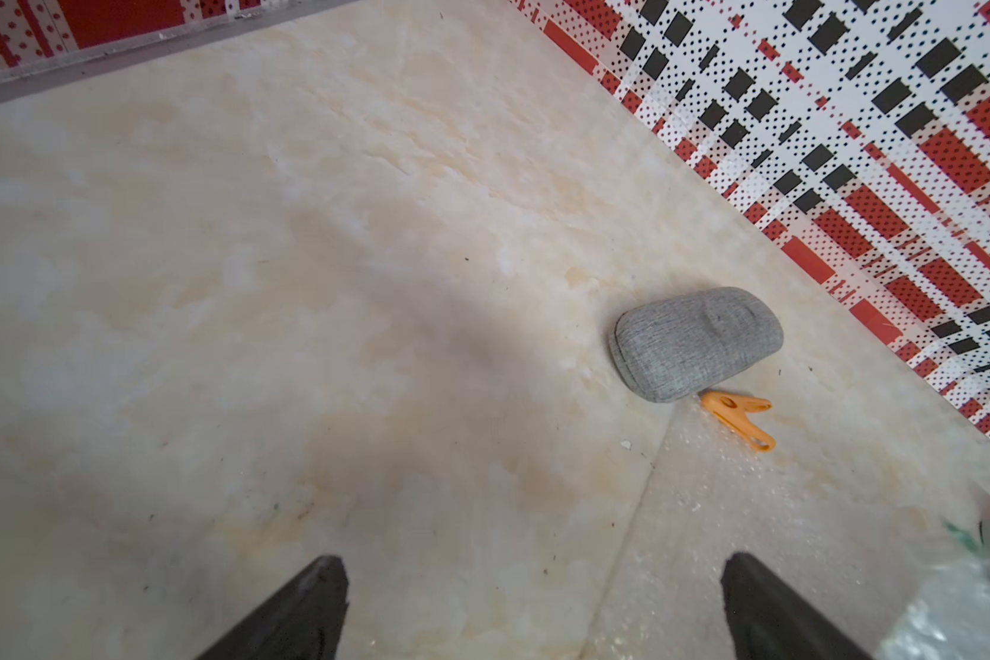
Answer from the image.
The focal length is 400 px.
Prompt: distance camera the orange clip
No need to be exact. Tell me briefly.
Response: Roughly 277 mm.

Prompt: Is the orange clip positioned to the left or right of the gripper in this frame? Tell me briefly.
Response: Hmm, right.

